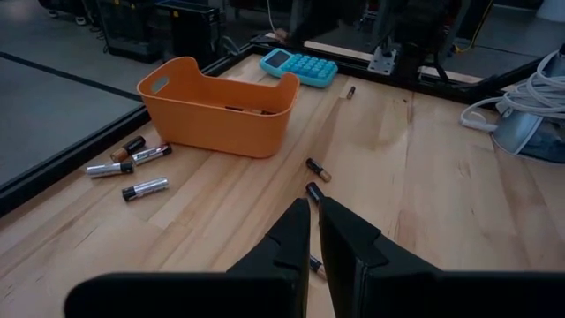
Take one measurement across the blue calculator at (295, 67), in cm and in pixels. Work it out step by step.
True size ≈ 15.7 cm
Opposite edges: (261, 59), (333, 76)
Size in pixels = √((333 - 261)² + (76 - 59)²) = 74 px
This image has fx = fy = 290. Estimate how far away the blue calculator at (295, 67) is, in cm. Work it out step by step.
Depth = focal length · true size / size in pixels = 290 · 15.7 / 74 = 61.5 cm
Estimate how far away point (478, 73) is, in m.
2.838
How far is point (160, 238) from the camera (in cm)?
29.0
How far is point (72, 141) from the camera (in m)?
1.679
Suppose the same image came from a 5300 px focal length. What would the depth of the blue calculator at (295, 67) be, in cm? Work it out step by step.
Depth = focal length · true size / size in pixels = 5300 · 15.7 / 74 = 1124.5 cm
